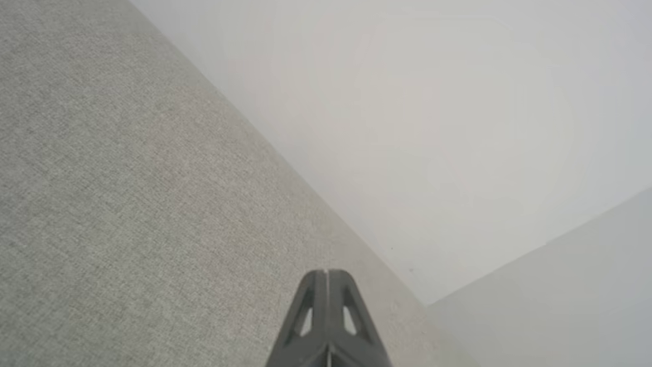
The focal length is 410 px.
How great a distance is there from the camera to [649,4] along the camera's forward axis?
1.636 ft

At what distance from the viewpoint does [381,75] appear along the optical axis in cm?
58.6

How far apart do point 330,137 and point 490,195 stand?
0.912ft

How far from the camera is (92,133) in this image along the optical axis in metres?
0.250

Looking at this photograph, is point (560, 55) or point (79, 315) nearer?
point (79, 315)

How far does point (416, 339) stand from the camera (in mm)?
388

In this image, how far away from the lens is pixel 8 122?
8.38 inches

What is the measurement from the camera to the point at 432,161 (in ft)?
2.099

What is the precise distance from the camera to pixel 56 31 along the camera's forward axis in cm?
29.3

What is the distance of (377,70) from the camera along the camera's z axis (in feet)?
1.908

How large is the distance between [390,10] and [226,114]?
280 mm

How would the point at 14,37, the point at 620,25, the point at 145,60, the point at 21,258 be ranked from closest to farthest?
the point at 21,258, the point at 14,37, the point at 145,60, the point at 620,25

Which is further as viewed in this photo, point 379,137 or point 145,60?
point 379,137

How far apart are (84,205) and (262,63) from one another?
41.3 centimetres

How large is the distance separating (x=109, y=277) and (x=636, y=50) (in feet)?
2.149

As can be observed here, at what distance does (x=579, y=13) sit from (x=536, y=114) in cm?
13.9

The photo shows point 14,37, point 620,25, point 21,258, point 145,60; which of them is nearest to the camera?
point 21,258

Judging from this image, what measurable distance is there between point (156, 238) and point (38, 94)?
110mm

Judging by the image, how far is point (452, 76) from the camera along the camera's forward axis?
0.577m

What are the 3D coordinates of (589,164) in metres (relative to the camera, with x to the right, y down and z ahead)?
(0.412, -0.030, 0.622)

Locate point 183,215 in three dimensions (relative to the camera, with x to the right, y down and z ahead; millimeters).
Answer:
(-91, 21, 260)

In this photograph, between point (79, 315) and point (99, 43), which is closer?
point (79, 315)

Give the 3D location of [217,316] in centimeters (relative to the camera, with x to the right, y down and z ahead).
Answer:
(-6.2, 7.7, 23.0)
